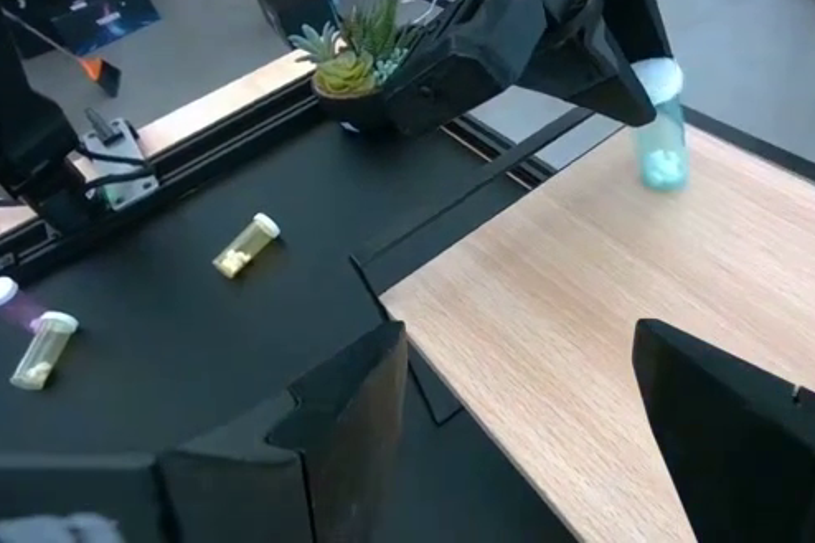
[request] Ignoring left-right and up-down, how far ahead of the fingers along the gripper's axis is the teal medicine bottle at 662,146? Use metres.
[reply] That'd be 0.156 m.
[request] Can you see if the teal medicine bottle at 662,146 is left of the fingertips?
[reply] nope
